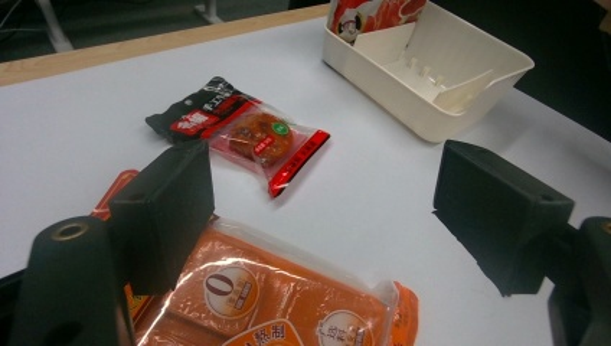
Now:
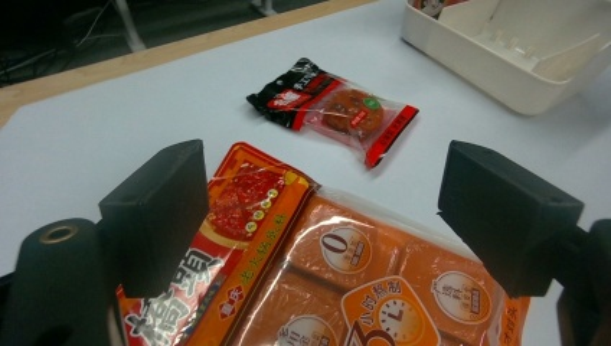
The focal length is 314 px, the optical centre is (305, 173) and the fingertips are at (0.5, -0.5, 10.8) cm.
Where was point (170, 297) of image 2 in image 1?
out of view
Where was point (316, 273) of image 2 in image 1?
[195, 320]
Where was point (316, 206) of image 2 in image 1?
[205, 243]
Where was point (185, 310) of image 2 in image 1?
out of view
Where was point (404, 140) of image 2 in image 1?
[312, 167]
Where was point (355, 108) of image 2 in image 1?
[262, 134]
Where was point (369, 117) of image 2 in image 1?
[276, 143]
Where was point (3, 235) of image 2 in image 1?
out of view
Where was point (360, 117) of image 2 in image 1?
[266, 144]
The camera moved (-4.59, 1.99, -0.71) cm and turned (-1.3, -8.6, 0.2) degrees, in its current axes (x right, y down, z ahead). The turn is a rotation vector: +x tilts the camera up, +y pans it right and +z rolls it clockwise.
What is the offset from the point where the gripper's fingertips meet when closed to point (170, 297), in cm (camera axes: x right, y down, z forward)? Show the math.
Same point in image 1: out of view, so can't triangulate
Depth ≈ 20.5 cm
Right of the camera = (x − centre x) × depth ÷ focal length = (170 − 305) × 20.5 ÷ 314 = -8.8 cm
Down from the camera = (y − centre y) × depth ÷ focal length = (297 − 173) × 20.5 ÷ 314 = 8.1 cm
Offset = (right, down, depth) − fingertips = (-8.8, 8.1, 20.5) − (0.5, -0.5, 10.8) = (-9.3, 8.6, 9.7) cm
Between the fingers? no
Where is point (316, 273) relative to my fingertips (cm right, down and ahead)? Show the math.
Same point in image 1: (195, 320)
Lens distortion: small
Without the rotation = (195, 320) rotated by (1.3, 8.6, -0.2) degrees = (247, 306)
Parallax in x = 247 − 316 = -69 px
Pixels from centre = 247 − 305 = -58 px
Depth = (focal length × move right − pixels from centre × move ahead) ÷ parallax = (314 × (-4.59) − (-58) × (-0.71)) ÷ (-69) = (-1441.26 − 41.18) ÷ (-69) = -1482.44 ÷ (-69) = 21.5 cm
Right of the camera = (x − centre x) × depth ÷ focal length = (316 − 305) × 21.5 ÷ 314 = 0.8 cm
Down from the camera = (y − centre y) × depth ÷ focal length = (273 − 173) × 21.5 ÷ 314 = 6.8 cm
Offset = (right, down, depth) − fingertips = (0.8, 6.8, 21.5) − (0.5, -0.5, 10.8) = (0.3, 7.3, 10.7) cm
Between the fingers? no
